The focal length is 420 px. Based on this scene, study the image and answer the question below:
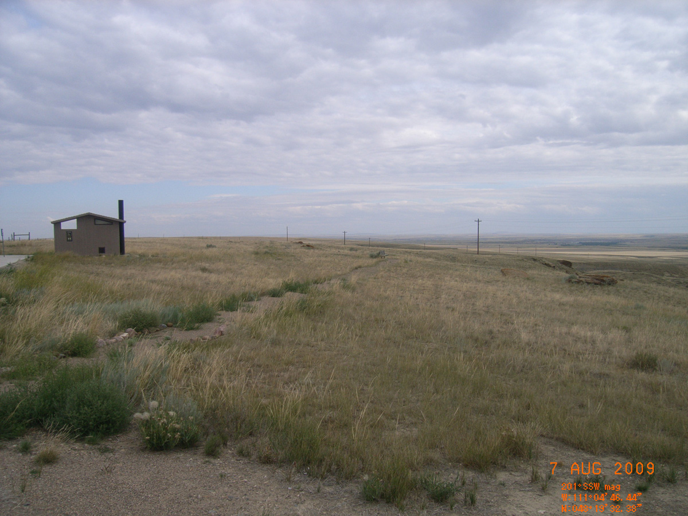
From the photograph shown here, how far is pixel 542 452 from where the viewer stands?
15.4 feet

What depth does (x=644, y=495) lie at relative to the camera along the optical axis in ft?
12.6

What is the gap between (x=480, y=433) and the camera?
494 cm

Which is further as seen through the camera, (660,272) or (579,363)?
(660,272)

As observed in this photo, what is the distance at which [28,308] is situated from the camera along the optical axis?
8.84 m

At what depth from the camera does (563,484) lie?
4023 mm

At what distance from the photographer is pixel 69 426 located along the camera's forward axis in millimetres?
4324

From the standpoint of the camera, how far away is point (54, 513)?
3.10 metres

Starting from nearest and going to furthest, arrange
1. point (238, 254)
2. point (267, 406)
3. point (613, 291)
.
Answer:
1. point (267, 406)
2. point (613, 291)
3. point (238, 254)

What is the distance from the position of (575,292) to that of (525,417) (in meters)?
22.9

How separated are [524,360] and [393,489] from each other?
598 cm

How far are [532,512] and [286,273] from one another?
22.6 metres

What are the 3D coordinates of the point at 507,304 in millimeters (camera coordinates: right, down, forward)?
(6679, 1907, 17141)

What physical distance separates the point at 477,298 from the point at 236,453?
51.7ft

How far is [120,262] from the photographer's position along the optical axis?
90.7 ft

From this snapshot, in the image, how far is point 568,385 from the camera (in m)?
7.21

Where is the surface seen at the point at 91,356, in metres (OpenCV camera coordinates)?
(-4.31, 1.69, 7.17)

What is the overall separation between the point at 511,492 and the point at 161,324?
27.8 feet

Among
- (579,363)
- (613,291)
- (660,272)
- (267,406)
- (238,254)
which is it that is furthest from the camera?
(660,272)

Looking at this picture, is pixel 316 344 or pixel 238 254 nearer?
pixel 316 344

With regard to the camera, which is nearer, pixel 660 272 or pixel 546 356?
pixel 546 356

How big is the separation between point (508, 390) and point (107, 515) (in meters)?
5.59

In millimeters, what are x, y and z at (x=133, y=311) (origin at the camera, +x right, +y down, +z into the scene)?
(-4918, 1238, 9805)
